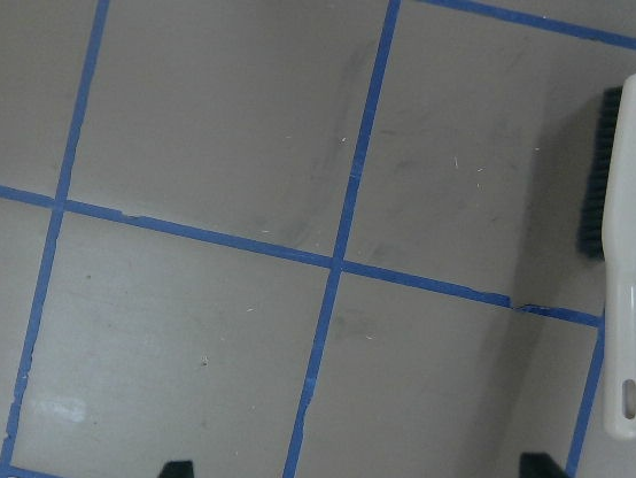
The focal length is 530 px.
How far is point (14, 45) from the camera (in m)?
0.453
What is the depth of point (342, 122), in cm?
45.4
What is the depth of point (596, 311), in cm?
45.8
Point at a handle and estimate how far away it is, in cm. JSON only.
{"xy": [621, 370], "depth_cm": 37.9}
